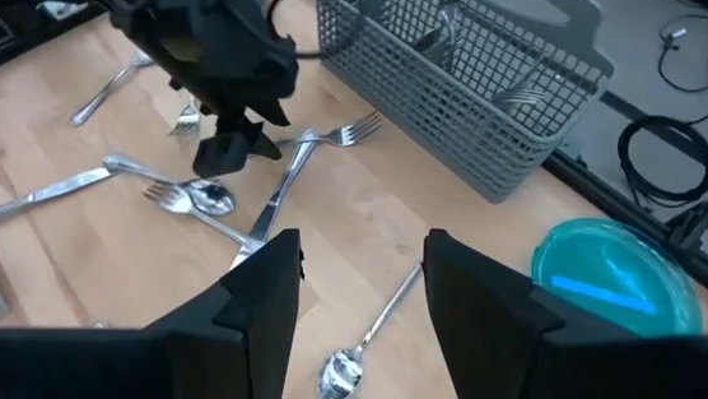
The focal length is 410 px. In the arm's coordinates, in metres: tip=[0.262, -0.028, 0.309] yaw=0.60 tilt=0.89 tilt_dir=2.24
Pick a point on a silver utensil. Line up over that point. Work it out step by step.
Silver utensil: pixel (343, 369)
Going straight down, the gripper lands at: (361, 359)
Error right in the picture ≈ -0.017 m
Error up in the picture ≈ -0.009 m
Picture right, in the arm's axes = (cos(yaw), sin(yaw)) = (cos(0.60), sin(0.60)) = (0.825, 0.565)
Picture up, in the arm's axes = (-sin(yaw), cos(yaw)) = (-0.565, 0.825)
Move = error right * picture right + error up * picture up = -0.017 * (0.825, 0.565) + (-0.009) * (-0.565, 0.825) = (-0.009, -0.017) m
Goal = tip + move = (0.262, -0.028) + (-0.009, -0.017) = (0.253, -0.045) m
Length of the move = sqrt((-0.009)^2 + (-0.017)^2) = 0.019 m
Lined up to begin with (within 0.02 m)? 0.019 < 0.02, so yes
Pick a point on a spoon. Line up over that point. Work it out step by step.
Spoon: pixel (213, 196)
Going straight down, the gripper lands at: (361, 359)
Error right in the picture ≈ -0.163 m
Error up in the picture ≈ 0.171 m
Picture right, in the arm's axes = (cos(yaw), sin(yaw)) = (cos(0.60), sin(0.60)) = (0.825, 0.565)
Picture up, in the arm's axes = (-sin(yaw), cos(yaw)) = (-0.565, 0.825)
Move = error right * picture right + error up * picture up = -0.163 * (0.825, 0.565) + 0.171 * (-0.565, 0.825) = (-0.231, 0.049) m
Goal = tip + move = (0.262, -0.028) + (-0.231, 0.049) = (0.031, 0.021) m
Length of the move = sqrt((-0.231)^2 + 0.049^2) = 0.236 m
Lined up to begin with (within 0.02 m)? 0.236 >= 0.02, so no
